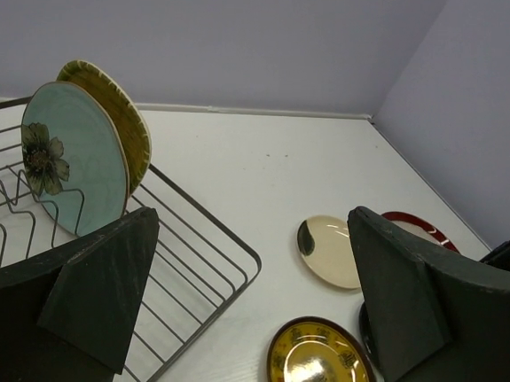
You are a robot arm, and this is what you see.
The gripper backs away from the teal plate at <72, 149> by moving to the right.
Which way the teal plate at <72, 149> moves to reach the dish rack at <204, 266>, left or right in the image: right.
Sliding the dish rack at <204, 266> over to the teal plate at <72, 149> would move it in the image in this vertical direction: up.
